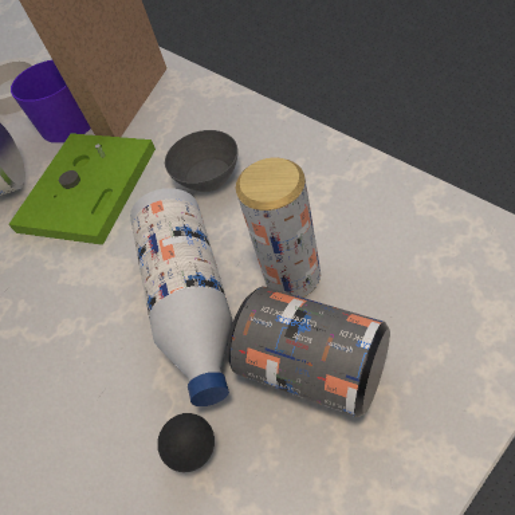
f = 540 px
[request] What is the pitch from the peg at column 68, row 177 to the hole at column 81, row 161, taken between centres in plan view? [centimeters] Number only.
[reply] 3.3
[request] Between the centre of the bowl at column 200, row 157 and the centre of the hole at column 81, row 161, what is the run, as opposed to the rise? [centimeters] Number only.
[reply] 15.6
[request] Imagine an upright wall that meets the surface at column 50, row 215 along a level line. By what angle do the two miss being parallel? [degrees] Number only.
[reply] 90
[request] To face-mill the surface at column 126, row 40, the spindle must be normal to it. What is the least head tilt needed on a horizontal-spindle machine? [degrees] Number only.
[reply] 0
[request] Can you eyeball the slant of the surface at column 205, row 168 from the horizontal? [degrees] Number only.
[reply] 1
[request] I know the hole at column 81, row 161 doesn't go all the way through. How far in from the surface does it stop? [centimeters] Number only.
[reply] 0.6
